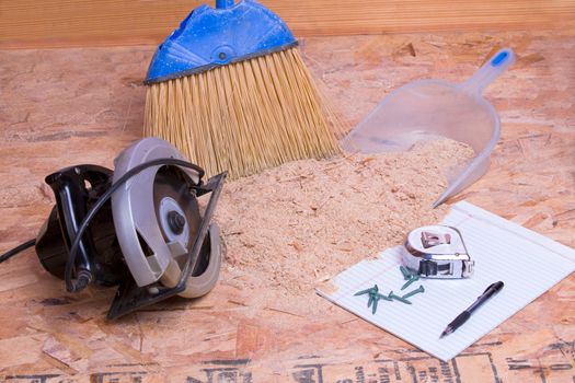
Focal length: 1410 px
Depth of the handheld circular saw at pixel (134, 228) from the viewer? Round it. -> About 1.8 meters
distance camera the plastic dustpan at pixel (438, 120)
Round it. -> About 2.3 meters
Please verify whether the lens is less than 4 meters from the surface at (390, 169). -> Yes
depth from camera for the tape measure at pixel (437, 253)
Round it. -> About 2.0 meters
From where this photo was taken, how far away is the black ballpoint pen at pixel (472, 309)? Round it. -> About 1.9 meters
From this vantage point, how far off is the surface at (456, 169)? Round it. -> About 2.2 meters
